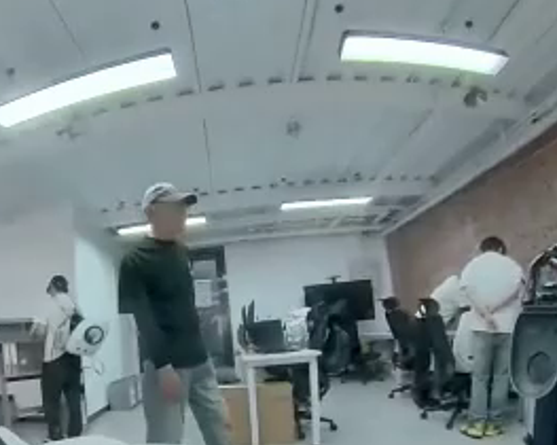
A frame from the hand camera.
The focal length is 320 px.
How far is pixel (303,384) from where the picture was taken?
9 ft
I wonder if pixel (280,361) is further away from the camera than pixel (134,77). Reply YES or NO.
YES
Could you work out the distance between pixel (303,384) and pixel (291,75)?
8 ft
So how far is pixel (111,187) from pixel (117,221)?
3 ft
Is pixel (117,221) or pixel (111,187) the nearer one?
pixel (111,187)
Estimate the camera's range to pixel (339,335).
10 ft
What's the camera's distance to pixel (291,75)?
9 ft
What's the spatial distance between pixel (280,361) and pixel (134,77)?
7 ft
